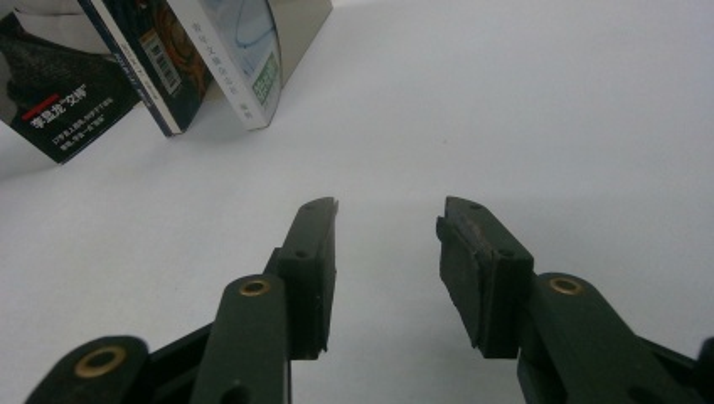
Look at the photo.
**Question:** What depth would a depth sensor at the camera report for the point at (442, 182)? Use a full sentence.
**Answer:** From the lens, the point at (442, 182) is about 16.8 cm away.

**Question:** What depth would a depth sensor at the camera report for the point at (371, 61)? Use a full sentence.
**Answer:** From the lens, the point at (371, 61) is about 26.1 cm away.

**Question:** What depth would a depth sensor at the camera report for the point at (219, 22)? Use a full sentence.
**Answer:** From the lens, the point at (219, 22) is about 19.9 cm away.

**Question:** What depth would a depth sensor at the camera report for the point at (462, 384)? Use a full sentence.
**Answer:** From the lens, the point at (462, 384) is about 11.3 cm away.

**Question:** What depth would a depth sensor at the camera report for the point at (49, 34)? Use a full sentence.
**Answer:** From the lens, the point at (49, 34) is about 27.4 cm away.

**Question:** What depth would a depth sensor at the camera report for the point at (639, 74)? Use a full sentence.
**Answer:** From the lens, the point at (639, 74) is about 17.7 cm away.

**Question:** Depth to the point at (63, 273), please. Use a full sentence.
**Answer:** The estimated depth of the point at (63, 273) from the camera is 20.4 cm.

